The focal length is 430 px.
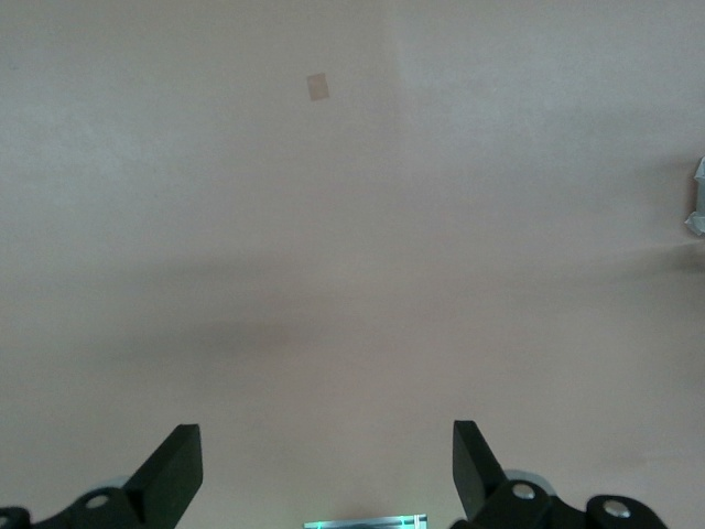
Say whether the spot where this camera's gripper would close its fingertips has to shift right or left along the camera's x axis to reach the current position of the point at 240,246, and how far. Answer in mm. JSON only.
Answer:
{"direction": "left", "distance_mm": 143}

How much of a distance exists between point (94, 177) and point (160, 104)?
13.0 centimetres

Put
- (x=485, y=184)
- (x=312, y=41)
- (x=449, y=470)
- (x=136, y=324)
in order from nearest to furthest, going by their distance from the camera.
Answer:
(x=312, y=41) < (x=485, y=184) < (x=136, y=324) < (x=449, y=470)

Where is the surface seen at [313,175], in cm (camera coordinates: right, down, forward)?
(-5.4, -12.0, 54.7)

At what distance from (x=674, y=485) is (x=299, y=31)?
846mm

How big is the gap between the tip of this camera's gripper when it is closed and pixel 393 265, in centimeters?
41.9

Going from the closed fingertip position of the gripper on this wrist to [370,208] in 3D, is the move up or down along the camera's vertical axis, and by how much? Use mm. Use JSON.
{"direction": "up", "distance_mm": 141}

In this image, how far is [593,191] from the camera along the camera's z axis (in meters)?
0.553

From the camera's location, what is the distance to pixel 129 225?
56.0 cm

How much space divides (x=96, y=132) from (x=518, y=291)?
0.588 meters

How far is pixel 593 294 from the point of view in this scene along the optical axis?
23.03 inches

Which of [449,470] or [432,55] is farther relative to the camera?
[449,470]

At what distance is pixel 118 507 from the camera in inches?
4.01

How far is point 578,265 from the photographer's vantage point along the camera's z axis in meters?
0.575

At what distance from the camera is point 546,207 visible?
558mm

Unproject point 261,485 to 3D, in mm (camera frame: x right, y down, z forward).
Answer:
(-145, 331, 650)

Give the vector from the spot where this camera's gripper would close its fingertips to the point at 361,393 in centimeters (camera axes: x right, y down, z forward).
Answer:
(1.9, 11.8, 45.2)

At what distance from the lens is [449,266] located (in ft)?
1.885

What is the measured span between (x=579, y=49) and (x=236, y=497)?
0.784 m

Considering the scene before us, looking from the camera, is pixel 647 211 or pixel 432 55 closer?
pixel 432 55

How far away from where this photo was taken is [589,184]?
1.809ft

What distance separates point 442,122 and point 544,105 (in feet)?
0.424

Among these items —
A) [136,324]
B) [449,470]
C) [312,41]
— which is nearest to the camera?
[312,41]

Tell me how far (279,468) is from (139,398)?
0.231 m

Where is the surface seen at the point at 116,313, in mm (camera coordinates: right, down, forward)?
(-332, 61, 587)

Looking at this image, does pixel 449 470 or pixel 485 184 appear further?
pixel 449 470

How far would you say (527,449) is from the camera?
63.8 centimetres
